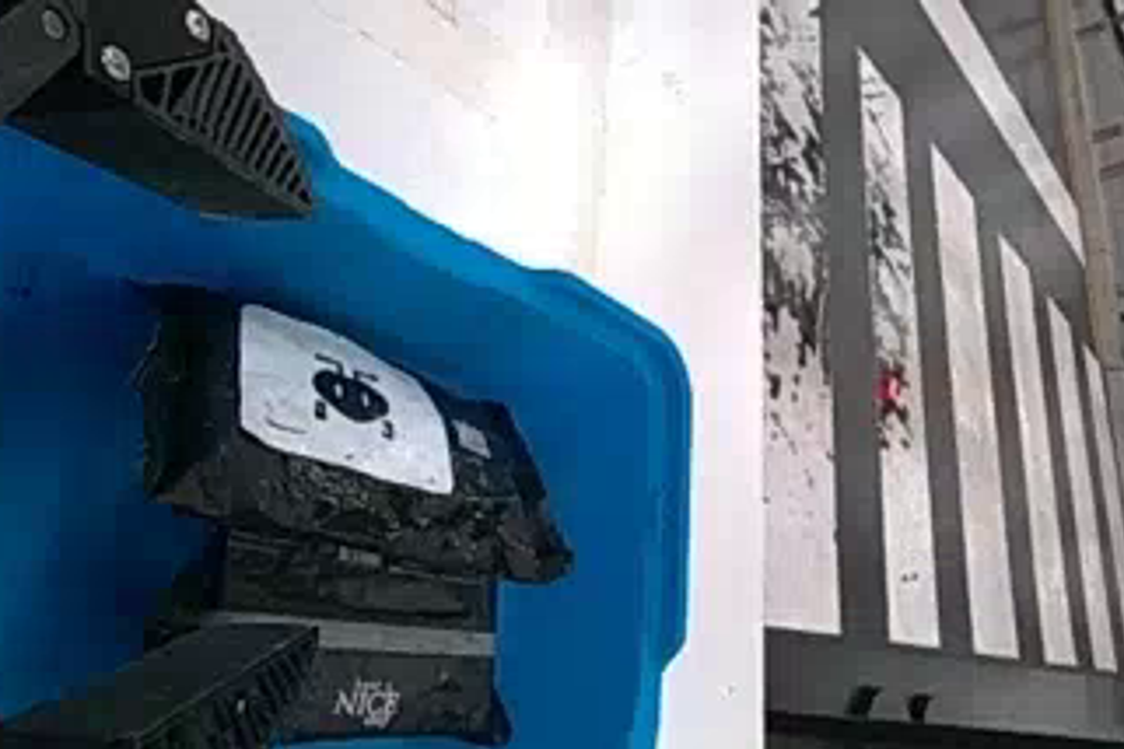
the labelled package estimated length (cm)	12.9
